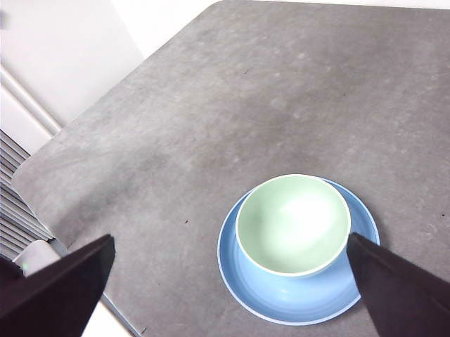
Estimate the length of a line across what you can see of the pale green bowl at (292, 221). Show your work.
True size ≈ 13.5 cm
Edge pixels: (235, 225), (350, 225)
Size in pixels = 350 - 235 = 115 px
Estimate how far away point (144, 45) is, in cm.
142.0
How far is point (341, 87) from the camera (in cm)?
57.5
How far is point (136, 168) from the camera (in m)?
0.608
